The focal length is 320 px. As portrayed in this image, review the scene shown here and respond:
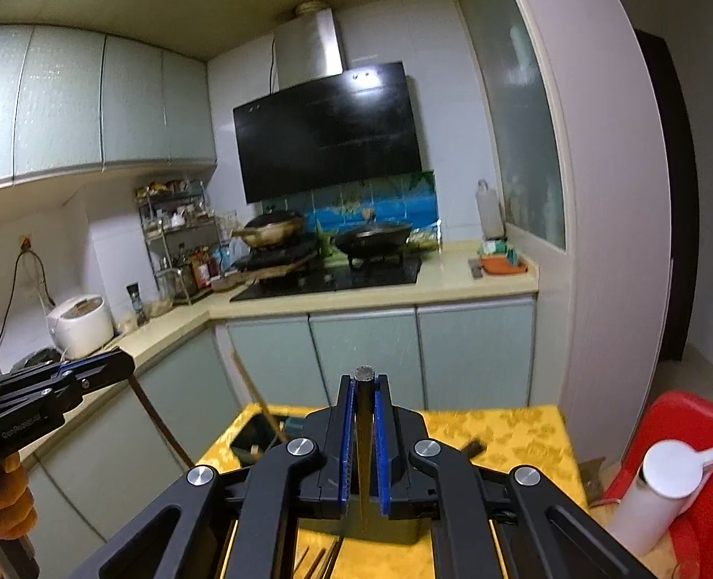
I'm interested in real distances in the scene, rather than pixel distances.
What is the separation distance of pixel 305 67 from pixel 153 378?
145.1cm

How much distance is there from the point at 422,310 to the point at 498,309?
23.8 centimetres

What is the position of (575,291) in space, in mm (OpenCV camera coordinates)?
(485, -2, 589)

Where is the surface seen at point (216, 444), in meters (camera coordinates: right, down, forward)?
(-0.289, 0.310, 0.553)

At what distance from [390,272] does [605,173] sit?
825 mm

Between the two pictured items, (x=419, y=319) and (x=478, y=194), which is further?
(x=478, y=194)

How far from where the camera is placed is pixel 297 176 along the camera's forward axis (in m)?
1.369

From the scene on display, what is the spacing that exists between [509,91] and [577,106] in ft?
1.437

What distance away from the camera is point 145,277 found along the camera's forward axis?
126.3 centimetres

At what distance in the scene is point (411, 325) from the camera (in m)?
0.994

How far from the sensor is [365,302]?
39.75 inches

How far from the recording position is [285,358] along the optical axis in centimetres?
114.7

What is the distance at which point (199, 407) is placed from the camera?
1054 mm

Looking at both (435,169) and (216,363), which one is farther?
(435,169)

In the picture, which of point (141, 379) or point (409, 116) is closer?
point (141, 379)

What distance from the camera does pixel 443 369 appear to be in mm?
1015

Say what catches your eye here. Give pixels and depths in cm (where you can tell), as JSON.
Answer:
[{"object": "white kettle", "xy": [658, 498]}, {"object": "yellow floral cloth", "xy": [513, 430], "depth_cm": 45.8}, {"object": "dark utensil holder", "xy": [255, 435], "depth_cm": 36.8}, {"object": "dark chopstick", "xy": [364, 466]}]

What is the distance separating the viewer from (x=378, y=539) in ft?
1.008
